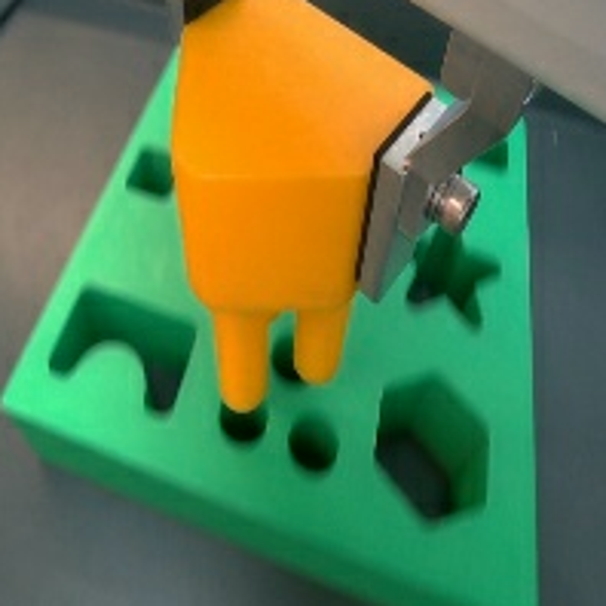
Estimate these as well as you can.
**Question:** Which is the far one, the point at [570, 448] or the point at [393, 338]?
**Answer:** point at [570, 448]

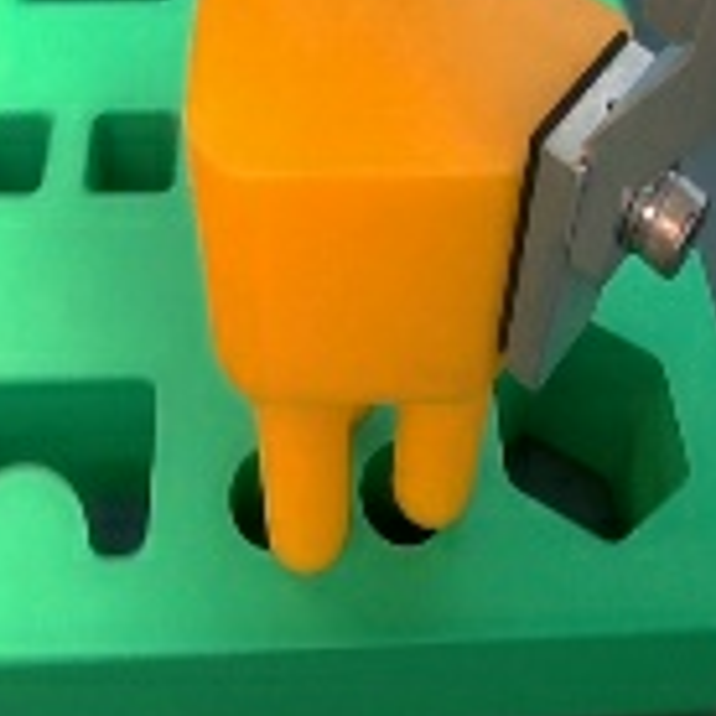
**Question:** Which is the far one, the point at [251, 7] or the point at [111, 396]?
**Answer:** point at [111, 396]

